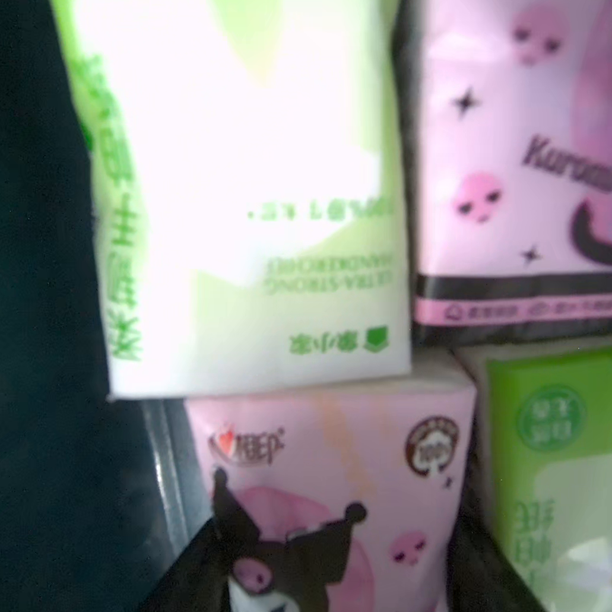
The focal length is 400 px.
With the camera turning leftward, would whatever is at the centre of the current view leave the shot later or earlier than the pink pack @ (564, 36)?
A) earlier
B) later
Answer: B)
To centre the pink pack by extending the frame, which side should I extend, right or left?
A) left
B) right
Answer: B)
